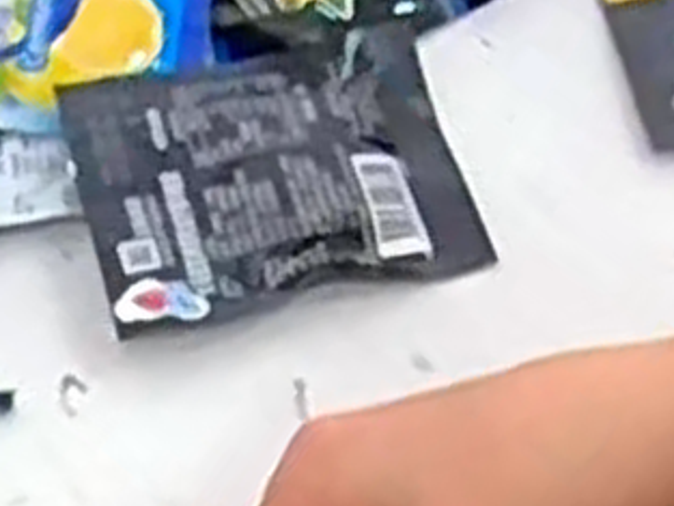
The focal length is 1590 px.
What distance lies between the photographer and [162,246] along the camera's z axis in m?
0.438

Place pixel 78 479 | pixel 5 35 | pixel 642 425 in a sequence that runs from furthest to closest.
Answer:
pixel 5 35 > pixel 78 479 > pixel 642 425

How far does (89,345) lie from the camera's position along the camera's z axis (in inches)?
17.14

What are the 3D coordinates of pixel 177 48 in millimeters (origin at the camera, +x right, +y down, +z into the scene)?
(-48, -62, 483)

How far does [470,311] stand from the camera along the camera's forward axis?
0.436 meters

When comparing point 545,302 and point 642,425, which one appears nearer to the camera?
point 642,425

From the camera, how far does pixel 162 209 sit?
446mm

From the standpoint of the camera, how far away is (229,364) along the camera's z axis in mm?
429

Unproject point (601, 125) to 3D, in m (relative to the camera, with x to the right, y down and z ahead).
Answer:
(0.079, -0.038, 0.473)

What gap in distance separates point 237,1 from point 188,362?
5.02 inches

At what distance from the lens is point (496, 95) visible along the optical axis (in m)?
0.481

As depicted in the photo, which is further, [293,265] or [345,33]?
[345,33]

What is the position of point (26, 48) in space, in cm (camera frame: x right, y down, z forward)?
(-9.2, -6.1, 48.0)

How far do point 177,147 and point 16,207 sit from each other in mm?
49

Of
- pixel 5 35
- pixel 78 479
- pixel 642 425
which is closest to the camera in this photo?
pixel 642 425

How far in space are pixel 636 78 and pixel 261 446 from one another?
16.7 centimetres

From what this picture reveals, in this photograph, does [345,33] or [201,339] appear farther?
[345,33]

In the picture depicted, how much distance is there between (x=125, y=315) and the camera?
1.398 ft

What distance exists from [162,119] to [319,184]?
0.052m

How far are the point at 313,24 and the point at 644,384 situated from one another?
225mm

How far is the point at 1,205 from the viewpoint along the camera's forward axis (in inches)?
18.14

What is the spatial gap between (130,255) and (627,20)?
0.177m

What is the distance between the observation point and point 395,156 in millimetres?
465
